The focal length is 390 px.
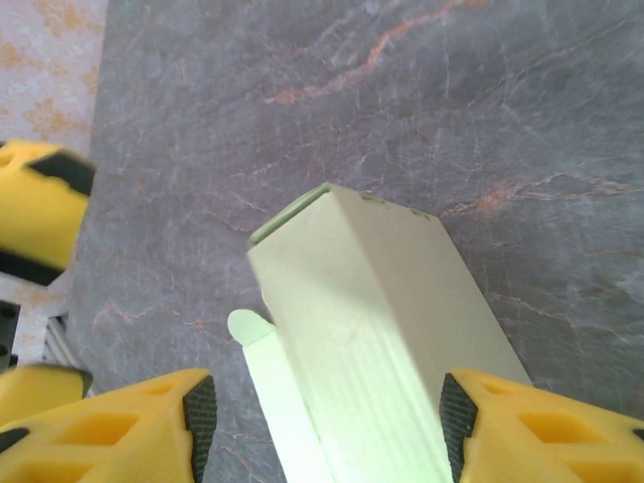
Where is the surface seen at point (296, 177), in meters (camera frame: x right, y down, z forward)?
(-0.021, -0.042, 0.273)

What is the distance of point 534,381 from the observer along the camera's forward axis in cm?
17.4

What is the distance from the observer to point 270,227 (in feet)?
0.441

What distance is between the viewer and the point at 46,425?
2.55 inches

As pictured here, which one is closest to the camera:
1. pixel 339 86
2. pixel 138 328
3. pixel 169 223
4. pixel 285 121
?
pixel 339 86

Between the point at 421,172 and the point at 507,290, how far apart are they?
0.074 metres

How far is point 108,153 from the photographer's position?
493mm

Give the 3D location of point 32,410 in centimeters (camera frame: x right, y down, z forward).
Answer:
(-6.3, 3.7, 8.3)

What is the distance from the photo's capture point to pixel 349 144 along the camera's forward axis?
0.797 feet

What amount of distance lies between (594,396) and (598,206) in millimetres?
78

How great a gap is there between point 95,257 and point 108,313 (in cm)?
8.4

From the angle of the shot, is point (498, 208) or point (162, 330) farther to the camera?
point (162, 330)

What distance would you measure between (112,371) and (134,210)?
0.204m

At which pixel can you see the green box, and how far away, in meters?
[372, 322], 0.110 meters

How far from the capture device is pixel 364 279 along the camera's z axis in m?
0.112

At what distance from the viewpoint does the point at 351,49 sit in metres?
0.243

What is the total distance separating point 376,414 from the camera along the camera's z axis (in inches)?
4.22

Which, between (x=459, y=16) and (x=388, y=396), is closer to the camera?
(x=388, y=396)
